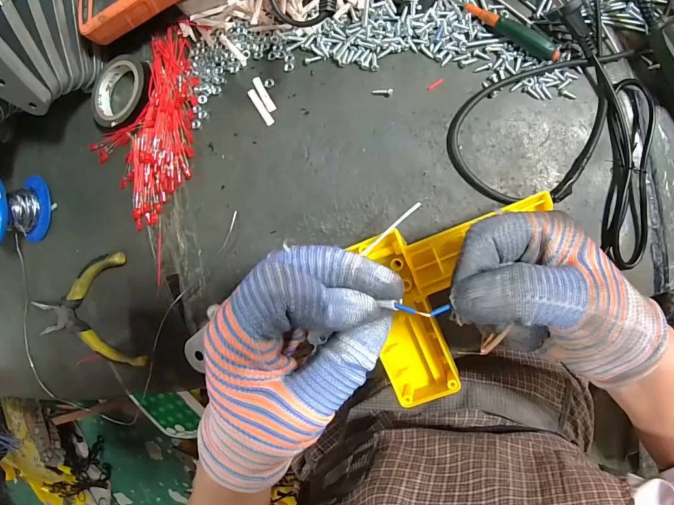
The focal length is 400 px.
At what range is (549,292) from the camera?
0.14 meters

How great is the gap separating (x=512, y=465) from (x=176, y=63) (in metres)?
0.38

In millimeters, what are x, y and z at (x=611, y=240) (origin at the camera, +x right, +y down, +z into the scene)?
(204, -8, 249)

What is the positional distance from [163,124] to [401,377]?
0.26 m

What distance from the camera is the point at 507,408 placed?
0.991ft

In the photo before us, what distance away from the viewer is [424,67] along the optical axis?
0.26 meters

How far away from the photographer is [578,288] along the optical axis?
0.460 feet

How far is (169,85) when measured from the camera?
0.28m

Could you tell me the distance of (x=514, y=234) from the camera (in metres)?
0.17

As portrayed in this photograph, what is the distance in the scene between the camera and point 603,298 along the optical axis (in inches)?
5.55

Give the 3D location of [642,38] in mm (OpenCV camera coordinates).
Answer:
(250, -184, 227)

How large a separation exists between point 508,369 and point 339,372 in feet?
0.82

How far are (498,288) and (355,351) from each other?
0.06 meters

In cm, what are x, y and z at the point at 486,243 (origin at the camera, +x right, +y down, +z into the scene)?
(6.7, -0.4, 17.1)

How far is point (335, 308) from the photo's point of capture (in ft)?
0.49

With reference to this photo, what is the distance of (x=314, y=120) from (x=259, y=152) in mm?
45

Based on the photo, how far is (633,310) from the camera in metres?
0.15
